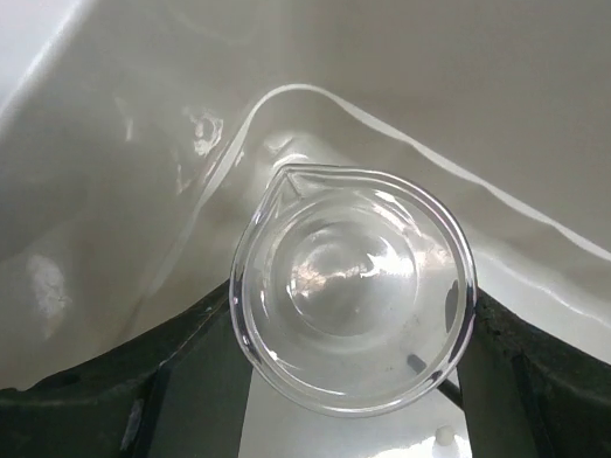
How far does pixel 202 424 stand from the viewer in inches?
4.00

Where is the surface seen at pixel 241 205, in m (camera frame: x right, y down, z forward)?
(-0.024, -0.009, 0.198)

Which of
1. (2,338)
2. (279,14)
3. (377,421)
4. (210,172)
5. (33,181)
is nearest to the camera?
(33,181)

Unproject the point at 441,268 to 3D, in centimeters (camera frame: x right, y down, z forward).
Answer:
(3.5, 1.0, 12.7)

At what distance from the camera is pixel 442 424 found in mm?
205

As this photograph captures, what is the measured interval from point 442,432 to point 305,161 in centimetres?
12.5

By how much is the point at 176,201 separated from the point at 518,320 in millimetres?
106

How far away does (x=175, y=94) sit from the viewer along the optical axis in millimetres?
114

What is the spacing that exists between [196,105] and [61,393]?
0.257 ft

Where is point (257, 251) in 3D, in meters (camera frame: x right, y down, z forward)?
(-0.012, 0.006, 0.130)

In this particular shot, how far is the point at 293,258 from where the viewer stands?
131 millimetres

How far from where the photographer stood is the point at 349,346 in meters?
0.127

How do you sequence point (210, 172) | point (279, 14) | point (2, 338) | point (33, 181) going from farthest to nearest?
point (210, 172) > point (279, 14) > point (2, 338) > point (33, 181)

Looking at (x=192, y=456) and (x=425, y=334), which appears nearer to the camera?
(x=192, y=456)

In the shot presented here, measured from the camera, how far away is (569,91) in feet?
0.351

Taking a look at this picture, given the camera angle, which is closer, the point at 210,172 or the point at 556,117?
the point at 556,117

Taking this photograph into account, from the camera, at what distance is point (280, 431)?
0.201 metres

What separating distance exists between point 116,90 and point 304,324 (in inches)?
2.70

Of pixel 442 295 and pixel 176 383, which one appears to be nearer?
pixel 176 383

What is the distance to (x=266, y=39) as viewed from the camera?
137 mm

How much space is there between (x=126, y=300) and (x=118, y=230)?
46 mm

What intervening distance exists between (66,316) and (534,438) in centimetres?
10.8

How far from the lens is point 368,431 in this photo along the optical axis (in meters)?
0.203
